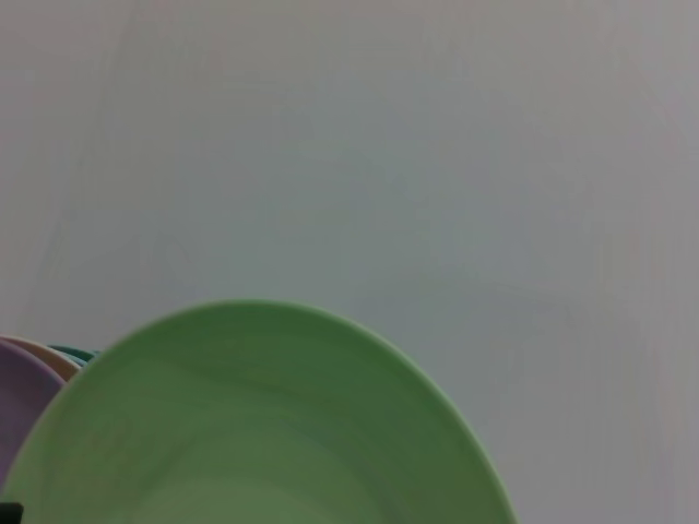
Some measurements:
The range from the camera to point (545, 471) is 48.2 cm.
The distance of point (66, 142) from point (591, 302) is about 47.3 cm.
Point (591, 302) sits 50.4 cm from the camera.
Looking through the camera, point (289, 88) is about 58.4 cm away.
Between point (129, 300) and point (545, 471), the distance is 35.7 cm.
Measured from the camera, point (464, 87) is 55.9 cm away.
